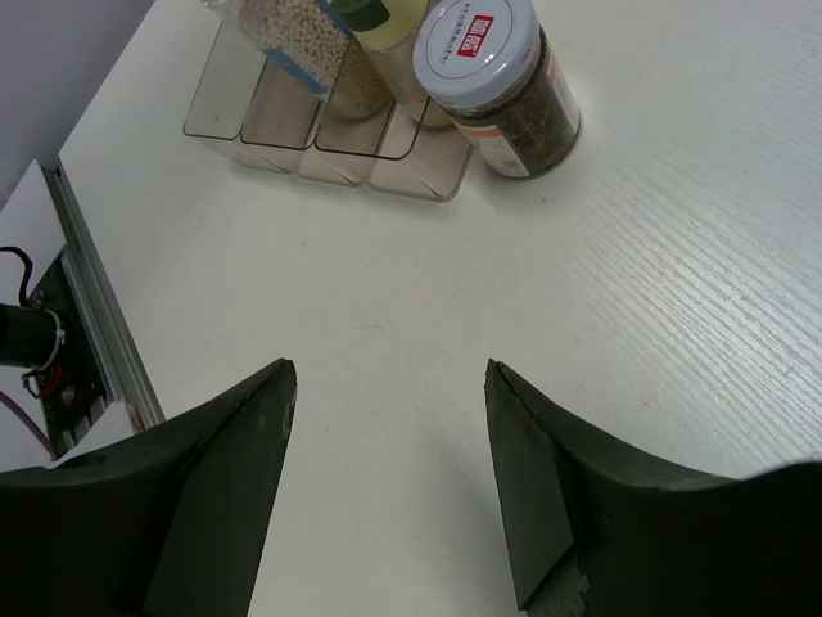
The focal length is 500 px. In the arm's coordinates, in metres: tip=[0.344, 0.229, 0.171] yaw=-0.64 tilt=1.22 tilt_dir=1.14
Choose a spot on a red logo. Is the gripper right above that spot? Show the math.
Red logo: at (480, 25)
Going straight down, the gripper lands at: (536, 413)
Error right in the image ~ 0.014 m, ignoring height (the point only appears left of the landing spot because of the viewpoint)
Error up in the image ~ 0.167 m
Image right, in the arm's axes = (cos(yaw), sin(yaw)) = (cos(-0.64), sin(-0.64)) = (0.802, -0.597)
Image up, in the arm's axes = (-sin(yaw), cos(yaw)) = (0.597, 0.802)
Move = error right * image right + error up * image up = 0.014 * (0.802, -0.597) + 0.167 * (0.597, 0.802) = (0.111, 0.126) m
New position = tip + move = (0.344, 0.229) + (0.111, 0.126) = (0.455, 0.355) m
Distance to move = sqrt(0.111**2 + 0.126**2) = 0.168 m
Lined up (within 0.02 m)? 0.168 >= 0.02, so no
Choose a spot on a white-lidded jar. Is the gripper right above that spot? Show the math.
White-lidded jar: at (486, 64)
Going straight down, the gripper lands at: (536, 413)
Error right in the image ~ 0.015 m, ignoring height (the point only appears left of the landing spot because of the viewpoint)
Error up in the image ~ 0.146 m
Image right, in the arm's axes = (cos(yaw), sin(yaw)) = (cos(-0.64), sin(-0.64)) = (0.802, -0.597)
Image up, in the arm's axes = (-sin(yaw), cos(yaw)) = (0.597, 0.802)
Move = error right * image right + error up * image up = 0.015 * (0.802, -0.597) + 0.146 * (0.597, 0.802) = (0.099, 0.108) m
New position = tip + move = (0.344, 0.229) + (0.099, 0.108) = (0.443, 0.337) m
Distance to move = sqrt(0.099**2 + 0.108**2) = 0.147 m
Lined up (within 0.02 m)? 0.147 >= 0.02, so no
